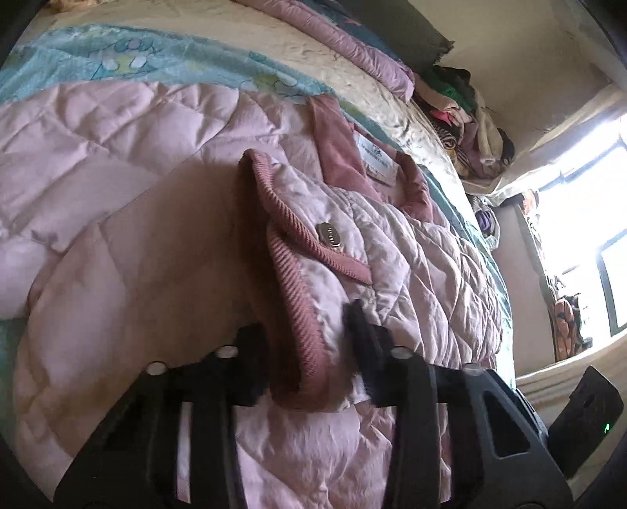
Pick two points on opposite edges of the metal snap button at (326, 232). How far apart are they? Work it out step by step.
Physical size: about 1.5 cm
Opposite edges: (321, 223), (336, 248)
Apparent size = sqrt((336 - 321)^2 + (248 - 223)^2) = 29 px
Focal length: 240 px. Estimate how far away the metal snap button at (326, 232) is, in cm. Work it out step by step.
Depth = focal length * physical size / apparent size = 240 * 1.5 / 29 = 12.4 cm
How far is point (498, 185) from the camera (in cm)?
135.0
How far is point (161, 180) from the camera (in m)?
0.107
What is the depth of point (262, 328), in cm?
9.2
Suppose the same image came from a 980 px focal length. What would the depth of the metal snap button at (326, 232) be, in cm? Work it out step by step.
Depth = focal length * physical size / apparent size = 980 * 1.5 / 29 = 50.7 cm
